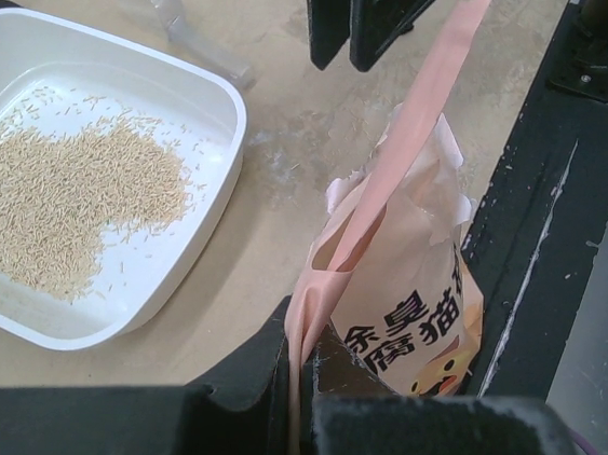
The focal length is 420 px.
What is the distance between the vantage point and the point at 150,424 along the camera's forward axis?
3.2 centimetres

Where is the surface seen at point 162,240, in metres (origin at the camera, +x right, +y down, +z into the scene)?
(-0.141, 0.014, 0.429)

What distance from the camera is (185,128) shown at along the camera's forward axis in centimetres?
47.6

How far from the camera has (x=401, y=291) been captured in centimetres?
16.7

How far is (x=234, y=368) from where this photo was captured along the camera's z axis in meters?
0.09

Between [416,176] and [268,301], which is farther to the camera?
[268,301]

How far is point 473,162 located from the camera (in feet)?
1.39

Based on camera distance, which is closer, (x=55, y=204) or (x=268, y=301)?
(x=268, y=301)

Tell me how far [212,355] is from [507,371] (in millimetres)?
258

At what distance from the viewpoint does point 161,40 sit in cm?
53.6

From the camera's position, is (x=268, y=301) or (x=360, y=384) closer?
(x=360, y=384)

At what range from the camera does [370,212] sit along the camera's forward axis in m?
0.10

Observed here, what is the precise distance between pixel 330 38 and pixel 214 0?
1.065 ft

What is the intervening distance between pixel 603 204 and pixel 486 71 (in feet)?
0.63

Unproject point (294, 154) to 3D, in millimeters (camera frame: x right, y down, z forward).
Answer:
(-10, -77, 452)

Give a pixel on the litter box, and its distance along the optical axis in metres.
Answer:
(218, 179), 0.358 metres

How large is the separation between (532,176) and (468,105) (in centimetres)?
10.6

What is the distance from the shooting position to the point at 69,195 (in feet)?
1.49
